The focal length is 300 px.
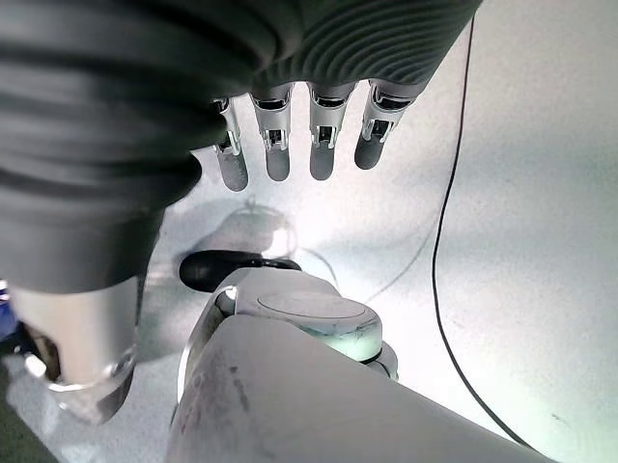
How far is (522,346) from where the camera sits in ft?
1.870

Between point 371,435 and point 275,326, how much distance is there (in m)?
0.117

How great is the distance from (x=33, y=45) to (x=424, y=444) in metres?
0.096

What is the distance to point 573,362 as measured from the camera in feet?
1.892

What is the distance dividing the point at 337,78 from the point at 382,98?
0.047 metres

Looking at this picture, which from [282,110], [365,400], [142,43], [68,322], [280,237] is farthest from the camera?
[280,237]

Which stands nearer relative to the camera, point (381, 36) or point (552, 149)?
point (381, 36)

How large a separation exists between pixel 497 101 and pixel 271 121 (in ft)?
1.943

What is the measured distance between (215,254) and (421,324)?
385 mm

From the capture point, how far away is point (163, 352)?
0.517 metres

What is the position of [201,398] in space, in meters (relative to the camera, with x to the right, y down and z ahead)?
(-0.039, 0.064, 0.128)

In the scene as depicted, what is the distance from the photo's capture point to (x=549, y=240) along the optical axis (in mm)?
569

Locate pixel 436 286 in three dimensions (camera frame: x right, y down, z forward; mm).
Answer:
(259, 75, 557)

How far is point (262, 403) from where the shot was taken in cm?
11.6

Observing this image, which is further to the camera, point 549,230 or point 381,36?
point 549,230

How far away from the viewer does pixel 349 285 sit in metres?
0.544

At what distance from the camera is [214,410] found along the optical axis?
0.387 ft

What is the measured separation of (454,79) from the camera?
0.549 metres

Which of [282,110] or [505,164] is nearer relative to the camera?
[282,110]

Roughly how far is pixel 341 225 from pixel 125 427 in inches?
19.80

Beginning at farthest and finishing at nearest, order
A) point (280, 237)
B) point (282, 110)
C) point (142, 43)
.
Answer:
point (280, 237)
point (282, 110)
point (142, 43)

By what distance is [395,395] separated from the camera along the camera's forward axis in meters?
0.089

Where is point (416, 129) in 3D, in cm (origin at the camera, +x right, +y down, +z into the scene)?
(21.8, -20.7, 54.7)
